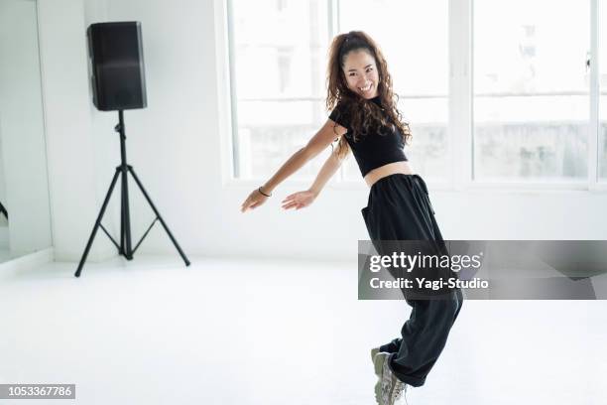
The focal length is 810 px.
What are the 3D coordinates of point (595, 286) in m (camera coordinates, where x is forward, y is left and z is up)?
(4.87, -1.76, -0.51)

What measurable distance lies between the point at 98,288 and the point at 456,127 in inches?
101

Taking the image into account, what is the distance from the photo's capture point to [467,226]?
5.44 meters

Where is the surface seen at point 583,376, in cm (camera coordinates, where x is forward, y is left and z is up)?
(337, -117, -73)

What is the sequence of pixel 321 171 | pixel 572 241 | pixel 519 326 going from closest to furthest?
pixel 321 171
pixel 519 326
pixel 572 241

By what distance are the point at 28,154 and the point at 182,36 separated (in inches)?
55.2

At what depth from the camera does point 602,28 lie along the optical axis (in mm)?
5066

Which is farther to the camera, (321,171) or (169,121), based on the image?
(169,121)

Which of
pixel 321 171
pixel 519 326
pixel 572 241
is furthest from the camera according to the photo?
pixel 572 241

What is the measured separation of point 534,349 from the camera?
3740mm

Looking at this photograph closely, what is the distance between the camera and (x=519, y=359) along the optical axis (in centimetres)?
361

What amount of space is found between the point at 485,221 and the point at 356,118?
2812mm

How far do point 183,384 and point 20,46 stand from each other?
10.7 feet

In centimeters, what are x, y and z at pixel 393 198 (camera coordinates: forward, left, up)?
(281, -31, 2)

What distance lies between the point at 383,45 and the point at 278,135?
1032mm

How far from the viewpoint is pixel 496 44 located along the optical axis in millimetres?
5348

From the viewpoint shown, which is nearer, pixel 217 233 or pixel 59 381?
pixel 59 381

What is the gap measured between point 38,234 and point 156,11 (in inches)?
72.8

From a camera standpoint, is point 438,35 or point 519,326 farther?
point 438,35

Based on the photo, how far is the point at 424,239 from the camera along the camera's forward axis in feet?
9.13

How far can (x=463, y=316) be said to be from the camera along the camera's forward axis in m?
4.36

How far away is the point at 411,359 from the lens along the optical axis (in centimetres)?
280

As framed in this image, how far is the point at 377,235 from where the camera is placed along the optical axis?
112 inches
